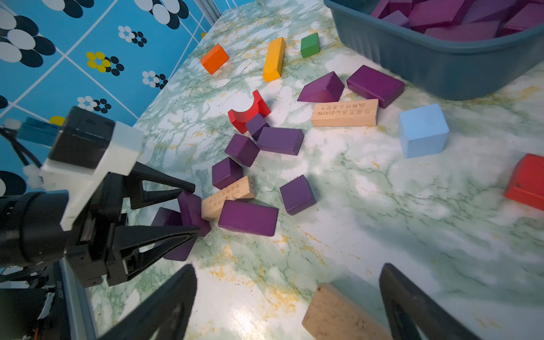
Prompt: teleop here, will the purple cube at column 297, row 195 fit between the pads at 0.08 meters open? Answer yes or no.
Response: yes

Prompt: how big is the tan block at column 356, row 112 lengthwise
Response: Around 0.073 meters, longest side.

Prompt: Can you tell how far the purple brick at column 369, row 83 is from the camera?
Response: About 0.226 meters from the camera.

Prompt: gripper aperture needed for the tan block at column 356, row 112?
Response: Around 0.028 meters, I'd say.

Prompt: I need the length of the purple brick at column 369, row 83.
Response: My estimate is 0.061 meters.

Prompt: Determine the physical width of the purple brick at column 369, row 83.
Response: 0.033 meters wide.

